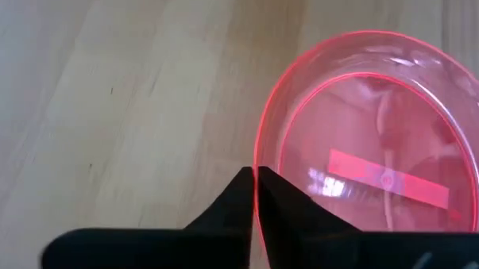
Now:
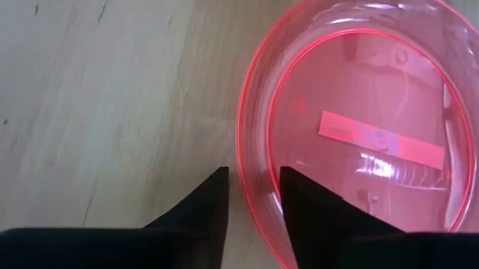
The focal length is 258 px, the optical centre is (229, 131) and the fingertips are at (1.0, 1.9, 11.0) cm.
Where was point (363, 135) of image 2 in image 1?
[369, 172]
